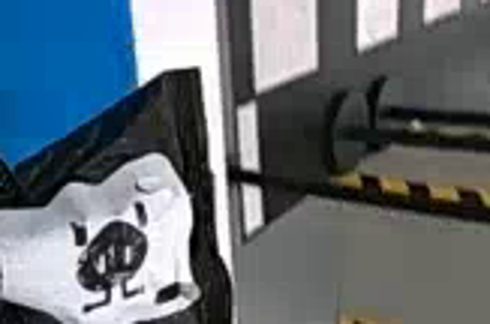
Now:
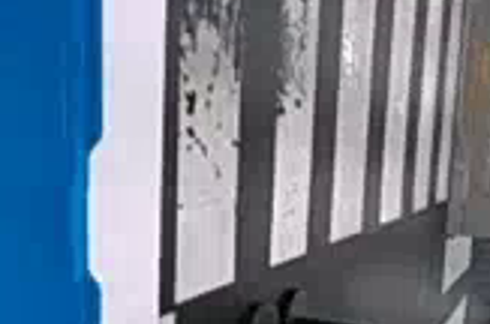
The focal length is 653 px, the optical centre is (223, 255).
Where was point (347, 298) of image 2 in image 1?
[442, 87]
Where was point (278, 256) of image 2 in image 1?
[365, 40]
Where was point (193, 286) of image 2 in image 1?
[273, 74]
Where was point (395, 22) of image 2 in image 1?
out of view
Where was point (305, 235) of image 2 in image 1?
[395, 16]
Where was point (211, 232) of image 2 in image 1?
[290, 12]
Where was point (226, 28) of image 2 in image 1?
out of view
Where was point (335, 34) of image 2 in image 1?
out of view
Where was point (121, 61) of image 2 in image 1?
out of view
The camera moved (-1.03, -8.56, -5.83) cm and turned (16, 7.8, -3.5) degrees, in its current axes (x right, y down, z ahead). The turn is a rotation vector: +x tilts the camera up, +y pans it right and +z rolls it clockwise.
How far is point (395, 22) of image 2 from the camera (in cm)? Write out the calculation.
Match in image 1: out of view, so can't triangulate
Depth by eye ~ 392.8 cm
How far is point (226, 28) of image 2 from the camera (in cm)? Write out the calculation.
Match in image 1: out of view, so can't triangulate
Depth by eye ~ 215.7 cm
